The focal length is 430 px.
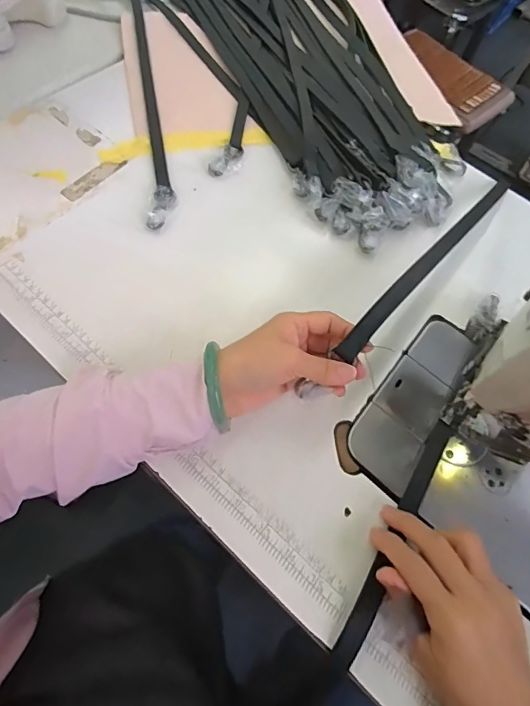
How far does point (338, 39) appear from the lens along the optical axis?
60.7 centimetres

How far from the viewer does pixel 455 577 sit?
31.7 centimetres

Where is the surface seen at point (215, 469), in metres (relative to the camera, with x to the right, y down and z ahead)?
(-0.041, 0.090, 0.356)

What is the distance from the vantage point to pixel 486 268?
0.481m

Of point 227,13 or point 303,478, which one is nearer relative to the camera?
point 303,478

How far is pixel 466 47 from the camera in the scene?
137.5 cm

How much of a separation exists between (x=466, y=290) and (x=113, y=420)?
373mm

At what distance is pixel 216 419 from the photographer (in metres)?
0.318

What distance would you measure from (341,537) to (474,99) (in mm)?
1137

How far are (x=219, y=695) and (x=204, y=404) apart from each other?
1.104 feet

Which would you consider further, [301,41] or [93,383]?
[301,41]

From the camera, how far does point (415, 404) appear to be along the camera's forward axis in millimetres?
409

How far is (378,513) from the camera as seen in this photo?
0.366m

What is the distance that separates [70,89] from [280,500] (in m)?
0.530

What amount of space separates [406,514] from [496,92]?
1155 millimetres

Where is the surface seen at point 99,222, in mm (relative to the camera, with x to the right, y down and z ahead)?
(-170, -134, 420)

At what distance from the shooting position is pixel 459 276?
47.2cm

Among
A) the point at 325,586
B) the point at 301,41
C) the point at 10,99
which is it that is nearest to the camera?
the point at 325,586

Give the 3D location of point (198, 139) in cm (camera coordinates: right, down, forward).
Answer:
(-8.1, -25.7, 48.7)

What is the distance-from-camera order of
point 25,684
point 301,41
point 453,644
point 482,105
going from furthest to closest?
point 482,105
point 301,41
point 25,684
point 453,644

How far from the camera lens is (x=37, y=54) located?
1.676 feet

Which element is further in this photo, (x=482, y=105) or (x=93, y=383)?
(x=482, y=105)

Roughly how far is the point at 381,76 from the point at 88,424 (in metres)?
0.595
